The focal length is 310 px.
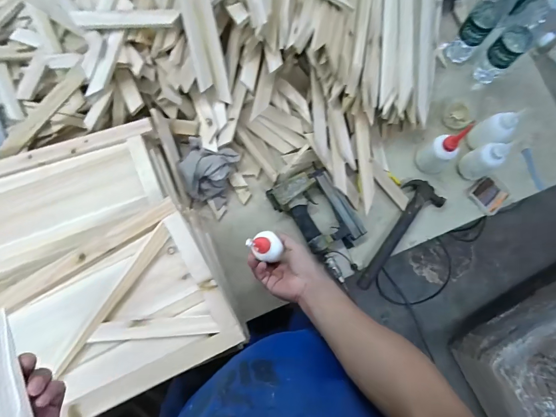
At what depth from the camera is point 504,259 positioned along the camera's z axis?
1.313 meters

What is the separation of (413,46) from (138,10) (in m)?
0.532

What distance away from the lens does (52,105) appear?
672 mm

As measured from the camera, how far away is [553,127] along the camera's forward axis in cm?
67.8

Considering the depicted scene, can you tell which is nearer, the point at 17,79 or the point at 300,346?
the point at 300,346

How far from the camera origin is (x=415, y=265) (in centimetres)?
129.5

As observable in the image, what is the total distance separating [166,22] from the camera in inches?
23.80

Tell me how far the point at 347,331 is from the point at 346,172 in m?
0.359

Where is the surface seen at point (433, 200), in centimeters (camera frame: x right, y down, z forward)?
(34.9, -1.7, 67.0)

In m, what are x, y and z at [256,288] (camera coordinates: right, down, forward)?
(-0.043, 0.176, 0.679)

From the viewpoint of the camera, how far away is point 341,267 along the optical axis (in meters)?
0.660

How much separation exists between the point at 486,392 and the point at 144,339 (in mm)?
1197

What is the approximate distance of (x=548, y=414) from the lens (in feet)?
2.677

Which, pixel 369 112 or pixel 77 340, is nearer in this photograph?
pixel 77 340

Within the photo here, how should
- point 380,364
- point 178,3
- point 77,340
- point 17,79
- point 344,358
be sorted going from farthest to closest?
point 17,79 > point 178,3 > point 77,340 > point 344,358 > point 380,364

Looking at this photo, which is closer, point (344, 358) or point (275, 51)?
point (344, 358)

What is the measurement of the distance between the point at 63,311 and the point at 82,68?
1.423 ft

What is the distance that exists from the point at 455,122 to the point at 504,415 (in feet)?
3.302

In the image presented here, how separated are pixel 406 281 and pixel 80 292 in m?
1.180

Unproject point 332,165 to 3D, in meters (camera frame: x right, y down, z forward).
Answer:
(0.119, -0.090, 0.670)

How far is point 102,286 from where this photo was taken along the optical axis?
512 millimetres

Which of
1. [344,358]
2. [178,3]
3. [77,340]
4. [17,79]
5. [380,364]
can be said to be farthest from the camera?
[17,79]

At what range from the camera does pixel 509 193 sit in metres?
0.669
